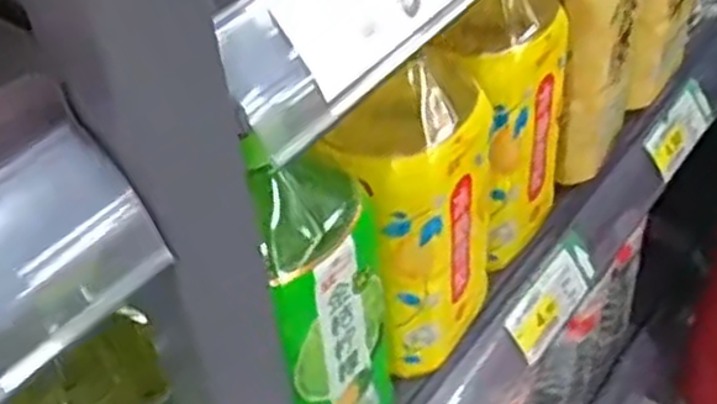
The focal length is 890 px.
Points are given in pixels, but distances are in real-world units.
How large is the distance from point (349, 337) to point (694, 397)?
79.0 centimetres

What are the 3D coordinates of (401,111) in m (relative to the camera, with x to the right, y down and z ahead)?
(0.021, -0.043, 0.420)

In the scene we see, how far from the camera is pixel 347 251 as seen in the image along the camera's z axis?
375 millimetres

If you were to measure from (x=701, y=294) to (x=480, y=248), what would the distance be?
2.069ft

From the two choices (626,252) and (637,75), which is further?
(626,252)

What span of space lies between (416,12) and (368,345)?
0.192 m

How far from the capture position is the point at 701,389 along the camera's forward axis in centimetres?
105.3

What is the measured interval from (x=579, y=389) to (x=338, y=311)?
528 millimetres

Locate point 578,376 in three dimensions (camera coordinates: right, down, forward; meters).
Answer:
(0.208, 0.164, 0.835)

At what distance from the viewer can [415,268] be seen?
1.430 ft

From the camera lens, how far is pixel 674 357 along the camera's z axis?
104.6cm

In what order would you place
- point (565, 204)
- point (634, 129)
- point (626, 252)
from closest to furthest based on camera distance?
point (565, 204), point (634, 129), point (626, 252)

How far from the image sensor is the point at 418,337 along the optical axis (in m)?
0.470

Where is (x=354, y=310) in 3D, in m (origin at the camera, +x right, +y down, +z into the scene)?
(-0.002, 0.049, 0.400)

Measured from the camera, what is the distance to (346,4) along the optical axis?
0.883ft

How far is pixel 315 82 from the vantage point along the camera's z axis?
10.12 inches

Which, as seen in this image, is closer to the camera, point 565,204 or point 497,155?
point 497,155

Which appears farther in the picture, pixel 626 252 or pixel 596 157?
pixel 626 252

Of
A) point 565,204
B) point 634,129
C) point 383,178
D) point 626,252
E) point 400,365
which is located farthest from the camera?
point 626,252

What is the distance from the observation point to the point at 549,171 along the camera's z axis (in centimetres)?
54.9

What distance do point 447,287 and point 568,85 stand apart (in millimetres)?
149

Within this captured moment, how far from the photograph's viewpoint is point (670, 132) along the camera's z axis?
0.658m
